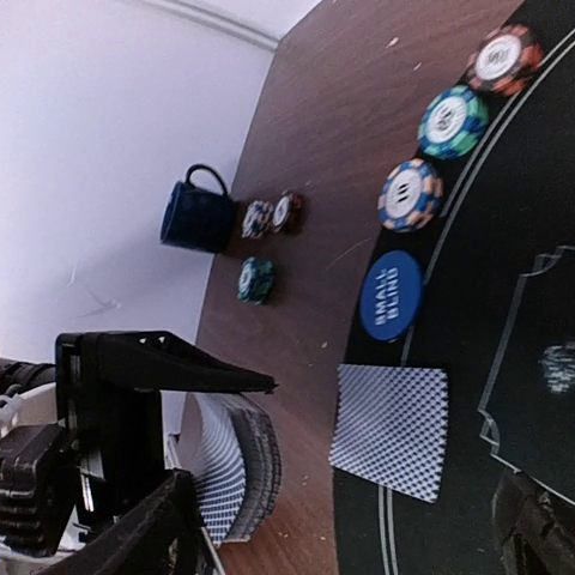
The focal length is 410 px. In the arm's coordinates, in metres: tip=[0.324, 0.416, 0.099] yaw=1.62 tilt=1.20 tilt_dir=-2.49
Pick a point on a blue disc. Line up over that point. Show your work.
Blue disc: pixel (389, 302)
Spot straight below the gripper: (522, 478)
Gap right in the image ~ -0.061 m
Gap up in the image ~ 0.094 m
Image right, in the arm's axes = (cos(yaw), sin(yaw)) = (cos(1.62), sin(1.62)) = (-0.049, 0.999)
Image up, in the arm's axes = (-sin(yaw), cos(yaw)) = (-0.999, -0.049)
Move = gap right * image right + gap up * image up = -0.061 * (-0.049, 0.999) + 0.094 * (-0.999, -0.049) = (-0.091, -0.066) m
Target = tip + move = (0.324, 0.416) + (-0.091, -0.066) = (0.233, 0.350) m
Distance to move = sqrt((-0.091)**2 + (-0.066)**2) = 0.112 m
Lined up already (within 0.02 m)? 0.112 >= 0.02, so no
